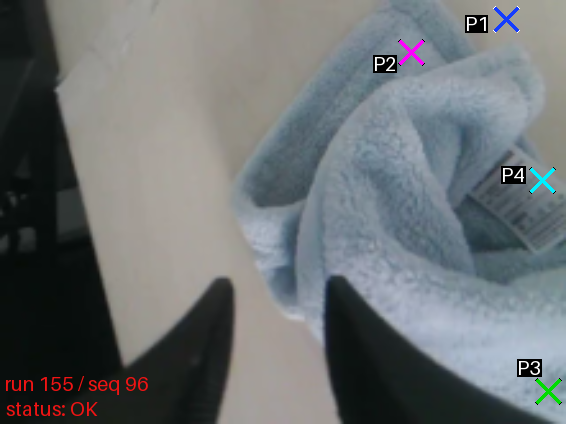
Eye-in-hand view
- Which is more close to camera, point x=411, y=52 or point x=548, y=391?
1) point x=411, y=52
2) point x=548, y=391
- 2
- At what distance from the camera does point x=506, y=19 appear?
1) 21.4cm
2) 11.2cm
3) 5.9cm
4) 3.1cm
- 1
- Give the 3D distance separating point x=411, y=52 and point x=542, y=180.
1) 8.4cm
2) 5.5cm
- 1
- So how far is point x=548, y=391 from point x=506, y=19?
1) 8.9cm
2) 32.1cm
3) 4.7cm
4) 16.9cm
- 4
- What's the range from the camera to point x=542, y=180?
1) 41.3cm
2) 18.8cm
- 2
